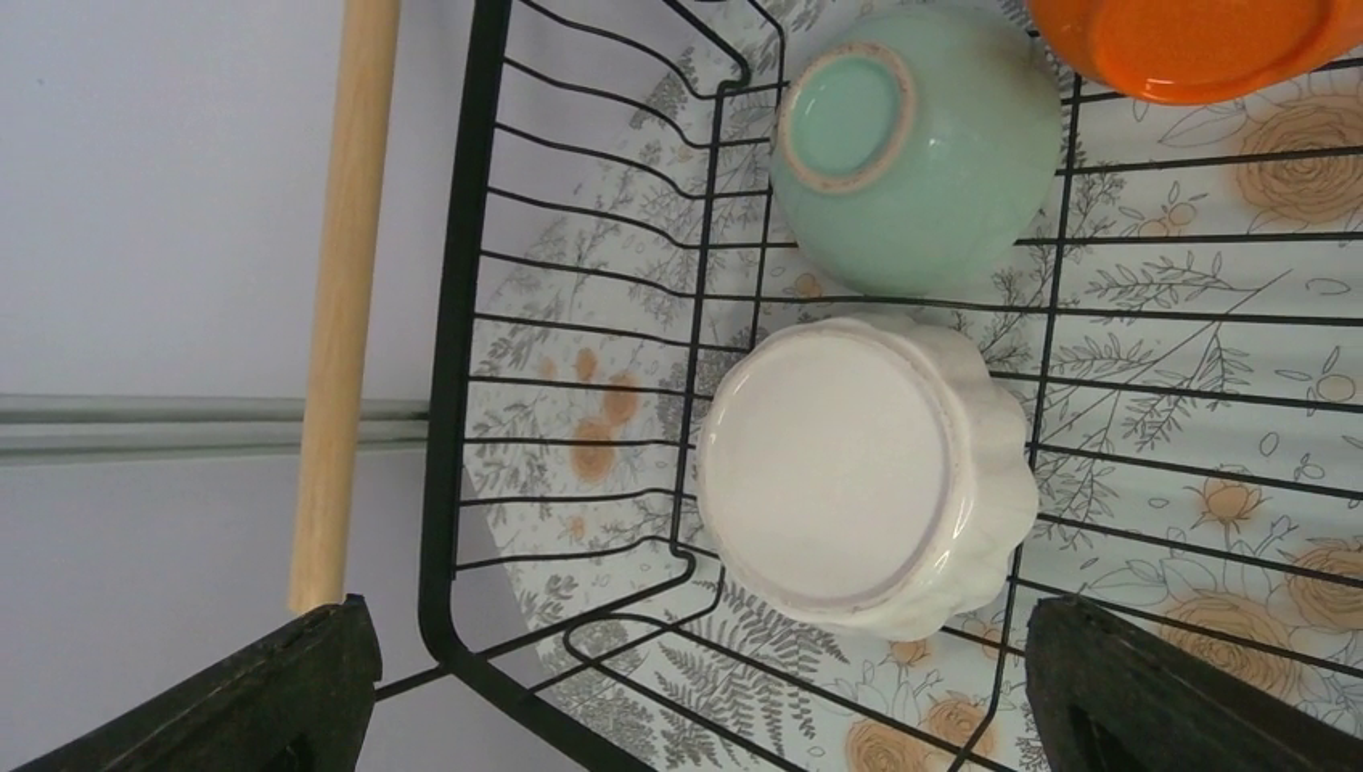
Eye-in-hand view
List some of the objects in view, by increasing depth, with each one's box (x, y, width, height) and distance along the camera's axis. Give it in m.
- orange bowl: [1030, 0, 333, 105], 0.192 m
- light green bowl: [772, 6, 289, 290], 0.239 m
- wooden stick: [289, 0, 111, 614], 0.245 m
- black wire dish rack: [420, 0, 943, 772], 0.255 m
- white ceramic ramekin: [698, 315, 340, 325], 0.259 m

